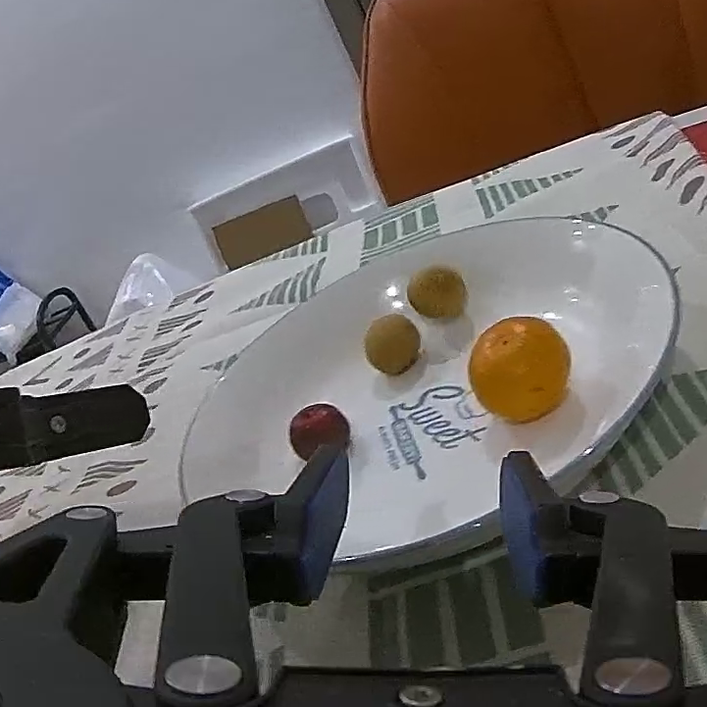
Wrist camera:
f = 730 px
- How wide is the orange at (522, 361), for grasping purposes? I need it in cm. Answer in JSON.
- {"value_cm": 3.7}
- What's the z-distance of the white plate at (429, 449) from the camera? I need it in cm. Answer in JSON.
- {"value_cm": 28.2}
